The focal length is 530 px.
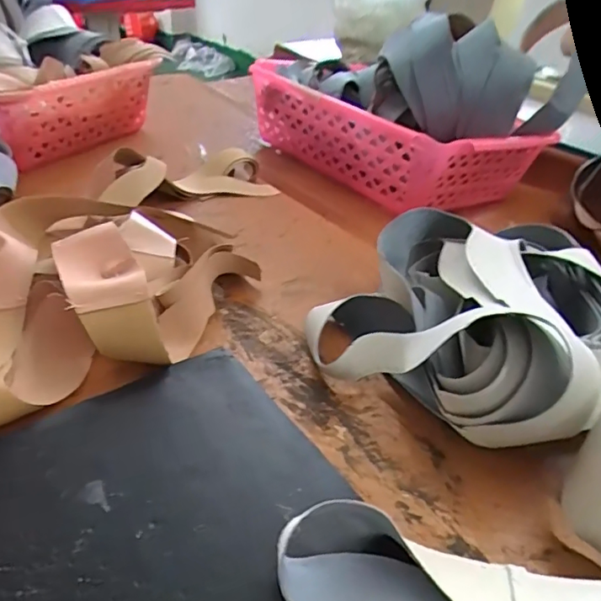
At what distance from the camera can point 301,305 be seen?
0.537 metres

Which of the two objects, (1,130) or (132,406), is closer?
(132,406)

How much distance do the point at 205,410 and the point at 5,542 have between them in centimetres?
14.6

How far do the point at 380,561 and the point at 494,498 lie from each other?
0.113 meters

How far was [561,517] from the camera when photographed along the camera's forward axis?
36.5 centimetres

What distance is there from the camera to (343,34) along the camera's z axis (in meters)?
1.007

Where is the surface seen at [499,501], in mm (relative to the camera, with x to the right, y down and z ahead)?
(141, 142, 376)

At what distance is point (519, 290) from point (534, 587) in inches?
8.72

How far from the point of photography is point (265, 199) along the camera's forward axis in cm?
71.6

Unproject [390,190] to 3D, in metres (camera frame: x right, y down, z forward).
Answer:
(0.115, -0.141, 0.680)

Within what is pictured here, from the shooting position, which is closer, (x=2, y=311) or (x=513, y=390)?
(x=513, y=390)

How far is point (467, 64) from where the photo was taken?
2.042 feet

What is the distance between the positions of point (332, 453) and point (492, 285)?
0.612 feet

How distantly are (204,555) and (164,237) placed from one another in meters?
0.301

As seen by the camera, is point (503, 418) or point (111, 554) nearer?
point (111, 554)

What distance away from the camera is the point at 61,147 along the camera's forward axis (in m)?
0.755

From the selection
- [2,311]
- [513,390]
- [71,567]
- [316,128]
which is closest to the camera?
[71,567]

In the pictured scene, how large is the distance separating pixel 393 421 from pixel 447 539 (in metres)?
0.101

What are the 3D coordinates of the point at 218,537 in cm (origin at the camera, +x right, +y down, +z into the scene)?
(-5.0, 14.5, 32.4)

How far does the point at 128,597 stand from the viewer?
0.290 meters

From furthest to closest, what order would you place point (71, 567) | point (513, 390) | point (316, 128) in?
point (316, 128)
point (513, 390)
point (71, 567)

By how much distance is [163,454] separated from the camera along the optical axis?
1.180ft

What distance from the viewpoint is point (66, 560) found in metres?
0.303
